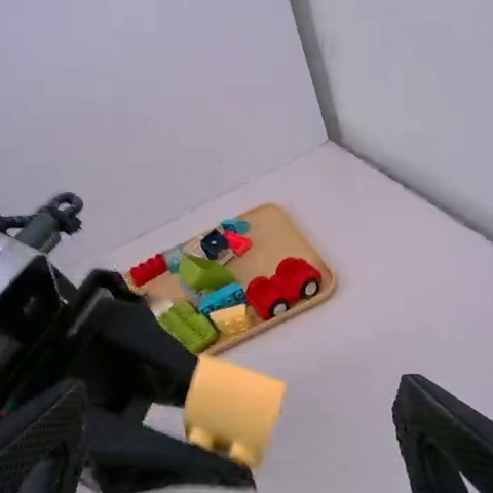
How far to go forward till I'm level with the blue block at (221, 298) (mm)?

380 millimetres

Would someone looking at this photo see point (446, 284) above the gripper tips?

yes

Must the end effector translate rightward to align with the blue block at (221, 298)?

no

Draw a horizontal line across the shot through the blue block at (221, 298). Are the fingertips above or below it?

below

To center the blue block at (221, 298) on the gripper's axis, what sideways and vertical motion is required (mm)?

left by 28 millimetres / down by 215 millimetres

